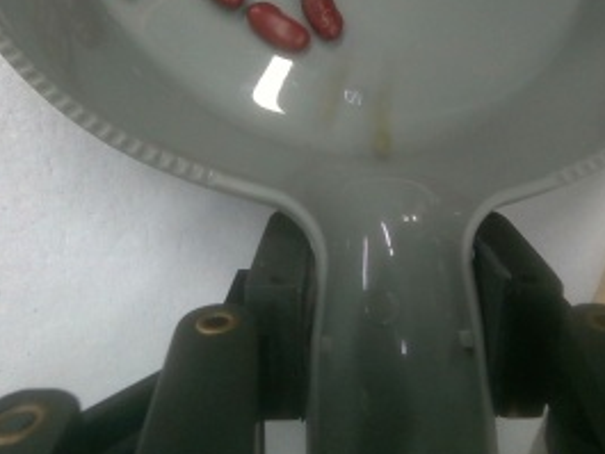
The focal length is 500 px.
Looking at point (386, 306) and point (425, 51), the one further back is point (425, 51).
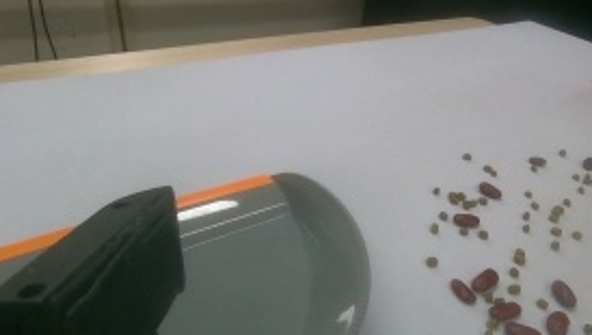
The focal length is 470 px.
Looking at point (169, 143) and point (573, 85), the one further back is point (573, 85).
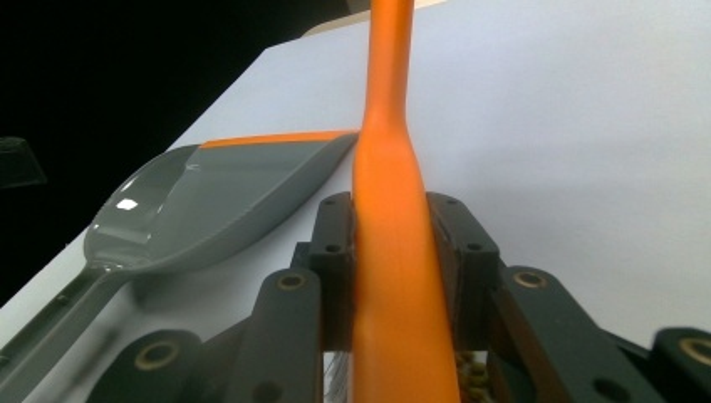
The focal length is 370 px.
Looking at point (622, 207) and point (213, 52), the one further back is point (213, 52).
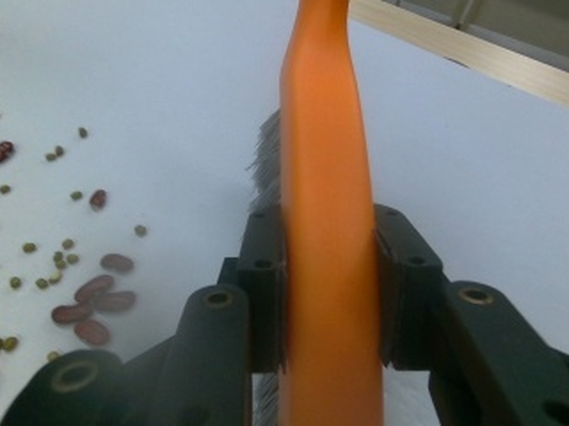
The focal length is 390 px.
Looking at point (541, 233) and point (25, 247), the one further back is point (541, 233).
